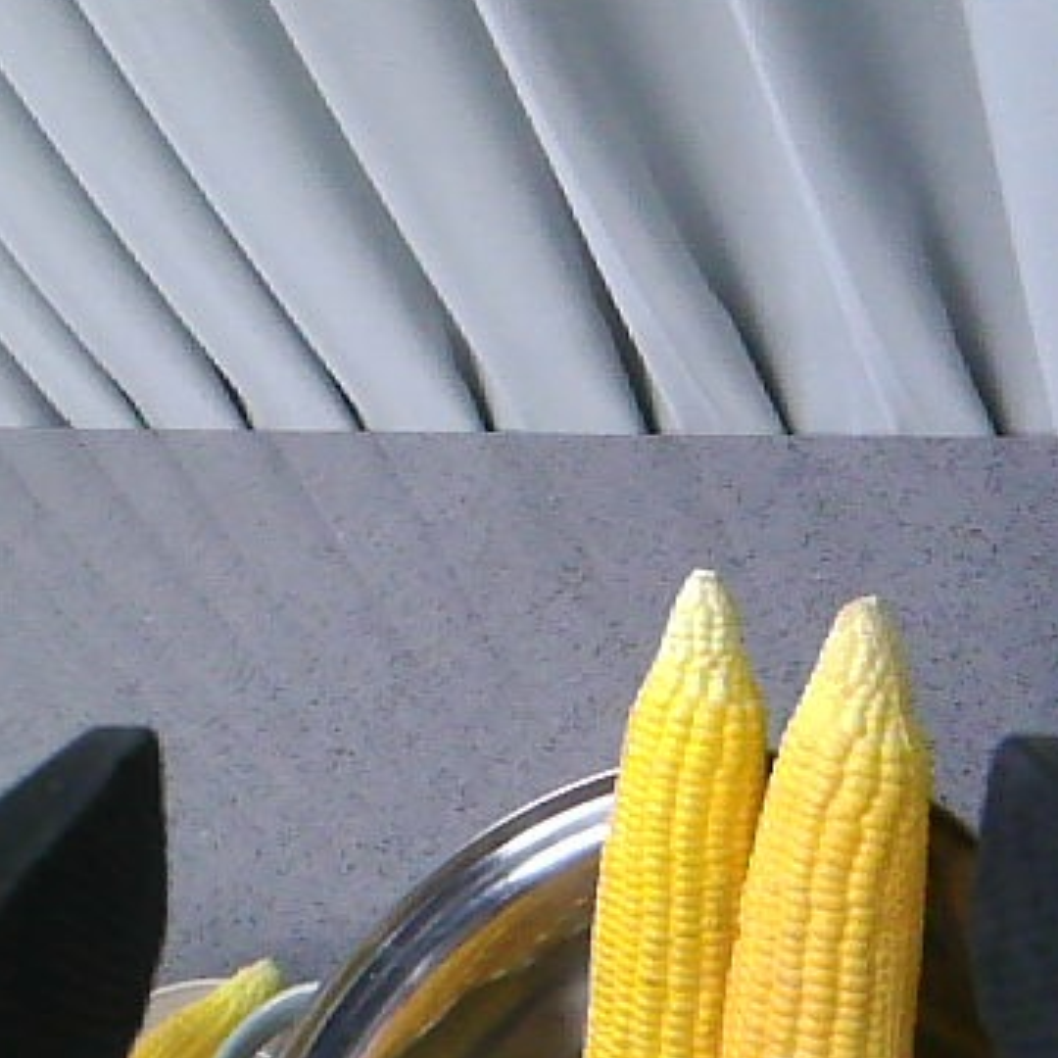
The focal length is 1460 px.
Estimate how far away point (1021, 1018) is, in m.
0.11
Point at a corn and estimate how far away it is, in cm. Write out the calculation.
Location: (689, 786)
Opposite edges: (601, 886), (735, 906)
Span in the image = sqrt((735 - 601)**2 + (906 - 886)**2) = 135 px
Actual span ~ 3.7 cm
Distance = focal length * actual span / span in the image = 1460 * 3.7 / 135 = 40.0 cm
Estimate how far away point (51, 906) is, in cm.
9.2
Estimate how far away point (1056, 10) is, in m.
0.54
